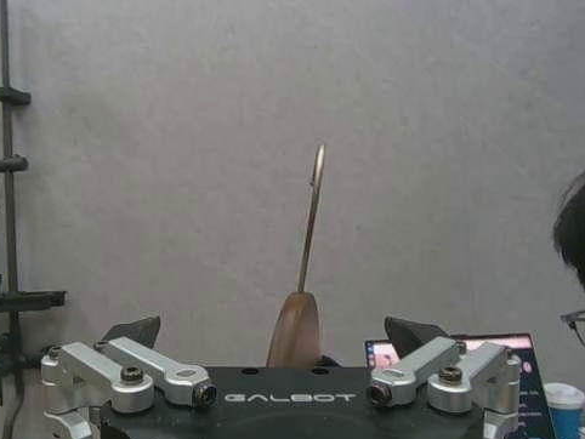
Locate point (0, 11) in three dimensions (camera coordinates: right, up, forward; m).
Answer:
(-0.807, 0.578, 1.232)

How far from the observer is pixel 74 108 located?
127.9cm

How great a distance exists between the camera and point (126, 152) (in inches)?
50.03

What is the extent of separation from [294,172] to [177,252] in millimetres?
379

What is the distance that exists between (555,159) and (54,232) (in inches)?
52.50

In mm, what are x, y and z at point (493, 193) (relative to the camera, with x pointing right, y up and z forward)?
(503, 66, 1236)

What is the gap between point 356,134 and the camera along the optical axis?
1251 millimetres

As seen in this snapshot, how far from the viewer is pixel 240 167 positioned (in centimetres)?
125.9

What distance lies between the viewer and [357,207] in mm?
1246

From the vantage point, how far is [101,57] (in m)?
1.280

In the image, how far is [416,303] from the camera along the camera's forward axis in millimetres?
1236

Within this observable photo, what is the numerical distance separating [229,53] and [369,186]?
1.693ft

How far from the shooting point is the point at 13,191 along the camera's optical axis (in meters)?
1.239

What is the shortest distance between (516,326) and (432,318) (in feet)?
0.667

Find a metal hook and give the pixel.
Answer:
[304,274]
